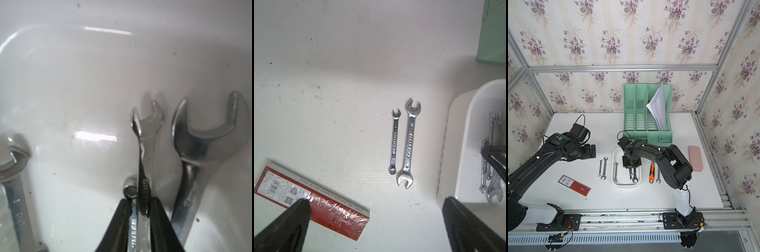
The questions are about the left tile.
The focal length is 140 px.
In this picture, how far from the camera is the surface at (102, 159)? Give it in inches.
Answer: 3.3
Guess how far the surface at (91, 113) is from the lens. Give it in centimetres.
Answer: 7.4
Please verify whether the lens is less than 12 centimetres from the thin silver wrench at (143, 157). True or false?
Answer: True
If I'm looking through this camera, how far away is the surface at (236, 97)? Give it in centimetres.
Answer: 5.8
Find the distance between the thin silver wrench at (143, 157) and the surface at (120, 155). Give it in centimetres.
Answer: 1.3
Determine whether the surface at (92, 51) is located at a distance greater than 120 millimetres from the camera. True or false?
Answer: False
